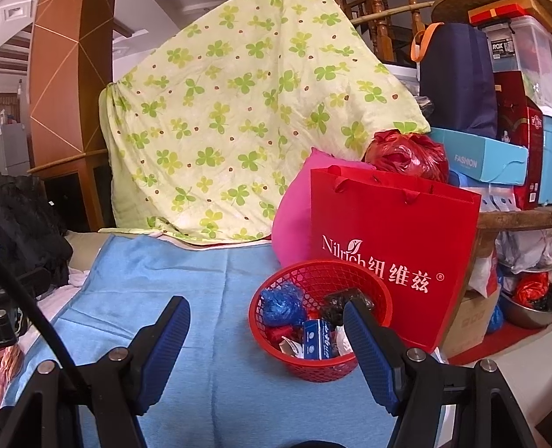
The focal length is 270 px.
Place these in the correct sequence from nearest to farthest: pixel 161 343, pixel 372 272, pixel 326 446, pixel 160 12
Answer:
pixel 161 343
pixel 326 446
pixel 372 272
pixel 160 12

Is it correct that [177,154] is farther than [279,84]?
Yes

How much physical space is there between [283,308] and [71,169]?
1.235 metres

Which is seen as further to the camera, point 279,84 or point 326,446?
point 279,84

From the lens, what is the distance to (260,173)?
1223 mm

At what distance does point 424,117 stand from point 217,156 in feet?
2.948

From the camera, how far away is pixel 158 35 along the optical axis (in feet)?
11.347

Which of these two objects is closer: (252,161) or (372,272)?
(372,272)

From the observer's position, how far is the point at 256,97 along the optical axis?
1.154 m

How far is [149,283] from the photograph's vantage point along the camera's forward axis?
0.779 m

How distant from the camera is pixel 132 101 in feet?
3.717

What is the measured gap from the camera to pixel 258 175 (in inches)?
48.19

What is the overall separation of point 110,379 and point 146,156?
4.276 feet

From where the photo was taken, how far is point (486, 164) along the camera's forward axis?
19.21 inches

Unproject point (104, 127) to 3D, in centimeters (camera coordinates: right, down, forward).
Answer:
(-88.1, -50.7, 112.9)

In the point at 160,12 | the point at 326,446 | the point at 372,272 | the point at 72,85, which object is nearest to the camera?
the point at 326,446

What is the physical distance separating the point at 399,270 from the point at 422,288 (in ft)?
0.171

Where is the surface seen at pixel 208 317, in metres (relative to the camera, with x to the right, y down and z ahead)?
(-0.162, 0.228, 0.620)

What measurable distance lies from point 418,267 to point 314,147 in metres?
0.662

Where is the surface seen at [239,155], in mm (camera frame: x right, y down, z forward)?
(-166, -316, 1218)

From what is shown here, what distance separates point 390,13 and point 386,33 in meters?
0.136

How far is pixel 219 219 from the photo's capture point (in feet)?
3.761

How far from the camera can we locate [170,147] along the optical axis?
1.188 m
